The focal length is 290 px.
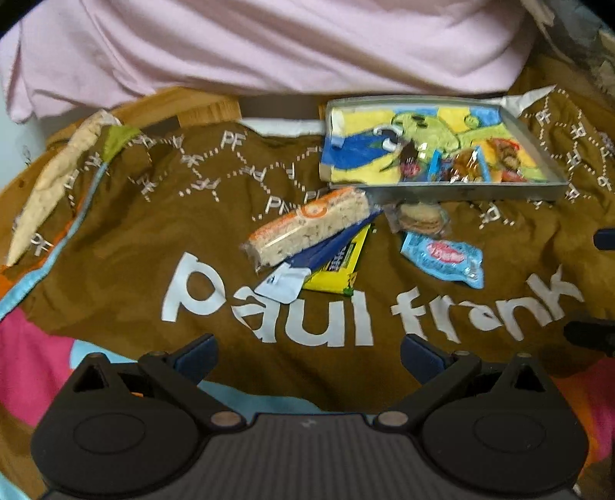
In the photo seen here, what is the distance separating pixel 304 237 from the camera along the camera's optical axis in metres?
0.275

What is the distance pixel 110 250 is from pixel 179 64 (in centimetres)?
36.0

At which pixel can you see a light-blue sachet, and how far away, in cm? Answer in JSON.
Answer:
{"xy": [446, 260], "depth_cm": 26.8}

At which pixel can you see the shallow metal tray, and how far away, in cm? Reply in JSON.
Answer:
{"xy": [520, 139], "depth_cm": 36.9}

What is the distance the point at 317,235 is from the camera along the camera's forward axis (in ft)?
0.920

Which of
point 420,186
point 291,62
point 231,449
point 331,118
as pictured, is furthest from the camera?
point 331,118

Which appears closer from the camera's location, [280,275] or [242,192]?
[280,275]

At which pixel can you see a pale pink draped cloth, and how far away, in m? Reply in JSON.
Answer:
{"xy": [269, 42], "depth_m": 0.365}

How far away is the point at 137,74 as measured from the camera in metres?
0.380

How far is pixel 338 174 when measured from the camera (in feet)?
1.131

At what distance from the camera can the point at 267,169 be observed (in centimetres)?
38.5

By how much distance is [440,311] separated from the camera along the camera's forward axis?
0.729 ft

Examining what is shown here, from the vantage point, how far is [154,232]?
26.0 cm

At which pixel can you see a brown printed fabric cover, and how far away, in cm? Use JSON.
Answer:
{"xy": [115, 239], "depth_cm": 25.5}

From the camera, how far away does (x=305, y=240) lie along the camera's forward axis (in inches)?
10.87

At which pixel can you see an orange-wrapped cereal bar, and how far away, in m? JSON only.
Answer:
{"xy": [308, 227], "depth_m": 0.272}

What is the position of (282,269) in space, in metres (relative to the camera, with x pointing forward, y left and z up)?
(0.268, 0.026, -0.002)

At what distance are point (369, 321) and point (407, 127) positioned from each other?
14.63 inches

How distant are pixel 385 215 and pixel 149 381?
0.308 m

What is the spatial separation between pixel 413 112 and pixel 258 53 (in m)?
0.299

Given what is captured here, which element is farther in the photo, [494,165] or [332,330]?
[494,165]

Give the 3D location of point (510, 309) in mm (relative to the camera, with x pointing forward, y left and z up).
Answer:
(221, -191, -41)
